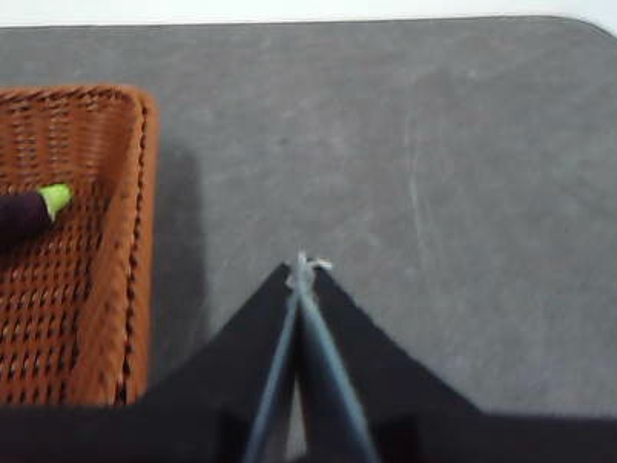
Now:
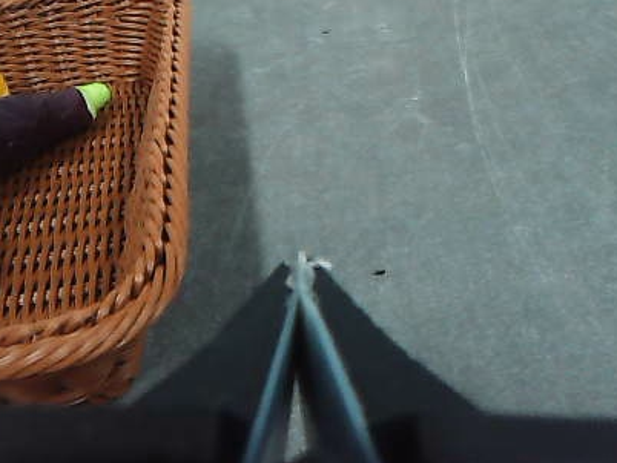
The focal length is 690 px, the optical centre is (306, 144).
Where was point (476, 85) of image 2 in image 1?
[423, 208]
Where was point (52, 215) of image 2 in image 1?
[5, 322]
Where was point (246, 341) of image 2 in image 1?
on the gripper
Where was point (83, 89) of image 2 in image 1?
[45, 192]
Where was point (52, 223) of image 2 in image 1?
[4, 331]
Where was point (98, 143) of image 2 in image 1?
[55, 246]
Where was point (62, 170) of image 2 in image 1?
[16, 274]
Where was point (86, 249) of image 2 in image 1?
[37, 361]
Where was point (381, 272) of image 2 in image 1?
hidden
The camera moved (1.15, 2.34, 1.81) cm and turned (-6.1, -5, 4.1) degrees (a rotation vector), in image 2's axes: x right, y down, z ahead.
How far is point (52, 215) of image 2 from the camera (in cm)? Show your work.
Match in image 1: (5, 322)
Lens distortion: small
With the camera's turn undone = (5, 322) rotated by (6.1, 5, -4.1) degrees = (90, 259)
Disparity in y = 259 - 215 = 44 px
Pixels from centre = 259 - 144 = 115 px
Depth = (focal length * move down - pixels from centre * move ahead) / disparity = (690 * 2.34 - 115 * 1.81) / 44 = (1614.6 - 208.15) / 44 = 1406.45 / 44 = 32.0 cm
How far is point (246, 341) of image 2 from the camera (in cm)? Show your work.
Match in image 1: it moves with the camera, so can't triangulate
Estimated depth ~ 9.5 cm
